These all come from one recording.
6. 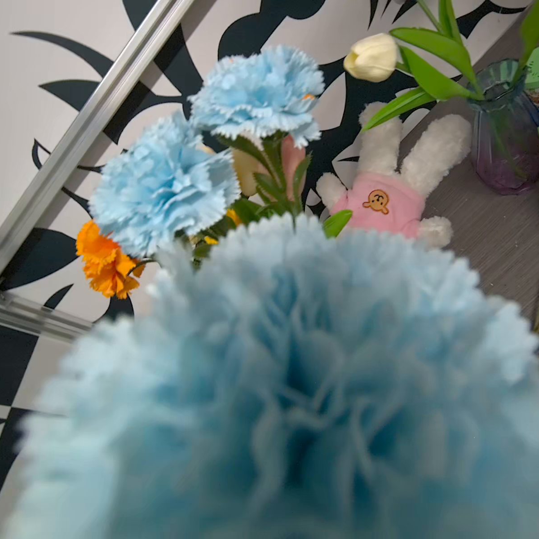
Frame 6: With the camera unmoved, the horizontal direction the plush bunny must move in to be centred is left.
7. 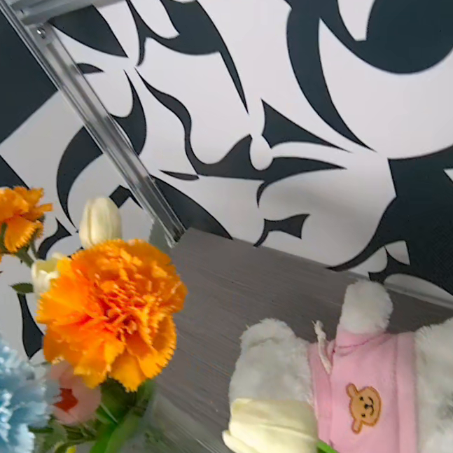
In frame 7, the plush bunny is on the right.
